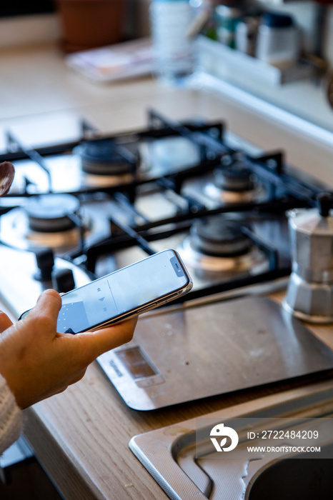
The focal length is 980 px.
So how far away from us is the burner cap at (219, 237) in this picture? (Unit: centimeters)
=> The camera is 112.1 centimeters from the burner cap at (219, 237).
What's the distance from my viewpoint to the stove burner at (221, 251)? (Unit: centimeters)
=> About 111.9 centimeters.
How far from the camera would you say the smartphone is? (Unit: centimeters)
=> It's roughly 90.7 centimeters from the lens.
